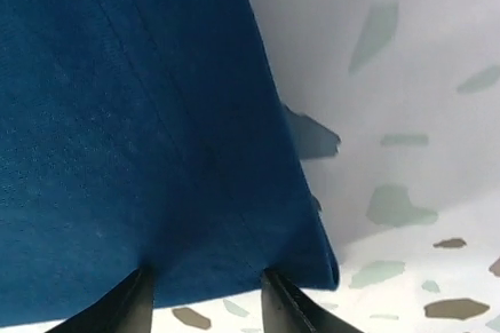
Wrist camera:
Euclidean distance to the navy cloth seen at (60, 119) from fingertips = 70 mm.
